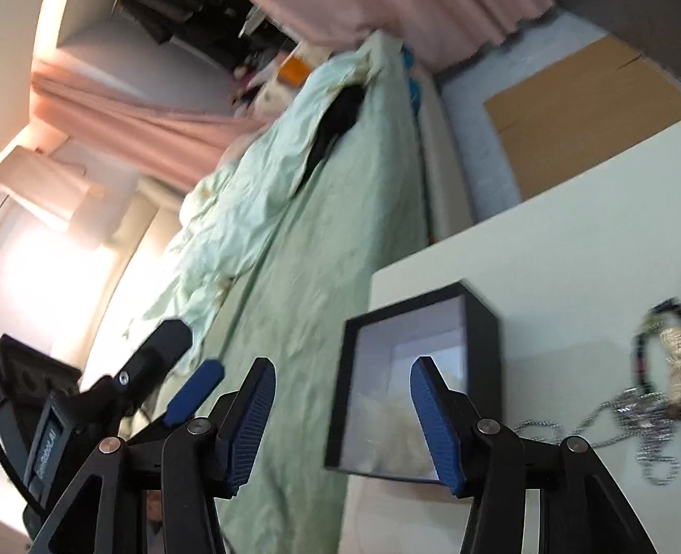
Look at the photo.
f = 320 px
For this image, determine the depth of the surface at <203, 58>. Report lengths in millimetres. 1961
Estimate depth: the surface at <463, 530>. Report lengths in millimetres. 141
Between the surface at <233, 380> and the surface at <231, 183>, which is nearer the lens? surface at <233, 380>
